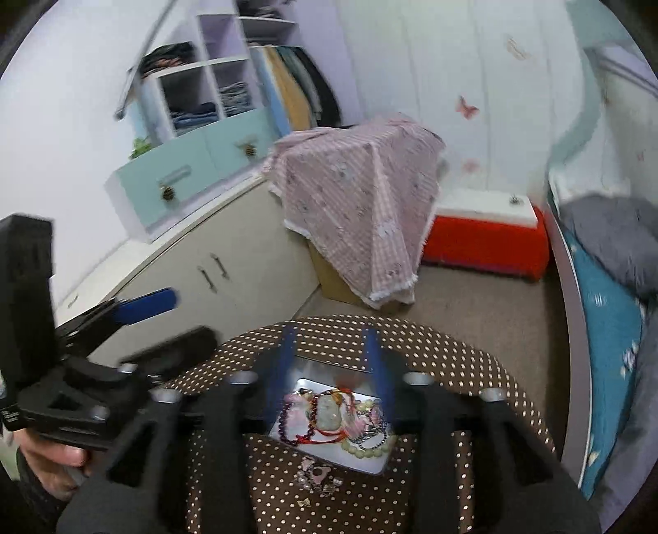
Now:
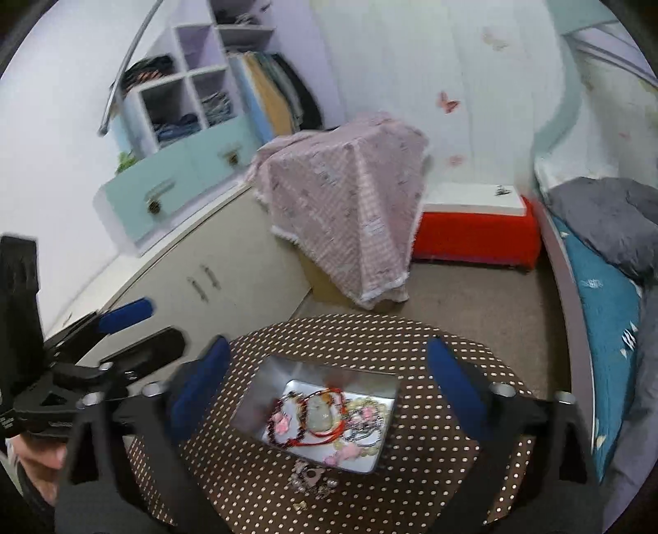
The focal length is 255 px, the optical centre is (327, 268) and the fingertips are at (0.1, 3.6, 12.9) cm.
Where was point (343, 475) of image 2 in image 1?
[348, 475]
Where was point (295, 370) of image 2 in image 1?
[306, 368]
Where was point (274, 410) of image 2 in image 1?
[285, 407]
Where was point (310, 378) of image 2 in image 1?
[320, 376]
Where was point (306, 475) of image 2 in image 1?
[312, 473]
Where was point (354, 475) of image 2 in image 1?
[359, 475]
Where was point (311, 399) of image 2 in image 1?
[321, 398]
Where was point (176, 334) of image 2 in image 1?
[208, 335]
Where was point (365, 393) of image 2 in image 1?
[374, 395]
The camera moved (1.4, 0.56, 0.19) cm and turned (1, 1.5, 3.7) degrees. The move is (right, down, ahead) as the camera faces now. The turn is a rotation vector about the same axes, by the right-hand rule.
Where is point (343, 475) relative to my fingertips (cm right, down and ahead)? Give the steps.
Match in image 1: (348, 475)
Lens distortion: too large to triangulate
Depth ≈ 18.7 cm
Right of the camera ≈ 1.5 cm
Down from the camera ≈ 20.4 cm
Offset = (right, down, depth) - fingertips = (1.5, 20.4, 18.7) - (0.1, 3.6, 12.9) = (1.4, 16.8, 5.8) cm
Would closing now pinch that exact spot? no
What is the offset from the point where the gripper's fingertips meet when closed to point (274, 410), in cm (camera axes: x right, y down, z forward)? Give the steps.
Match in image 1: (285, 407)
Lens distortion: too large to triangulate
Depth ≈ 26.0 cm
Right of the camera ≈ -6.2 cm
Down from the camera ≈ 16.8 cm
Offset = (right, down, depth) - fingertips = (-6.2, 16.8, 26.0) - (0.1, 3.6, 12.9) = (-6.3, 13.2, 13.1) cm
Would closing now pinch that exact spot? no
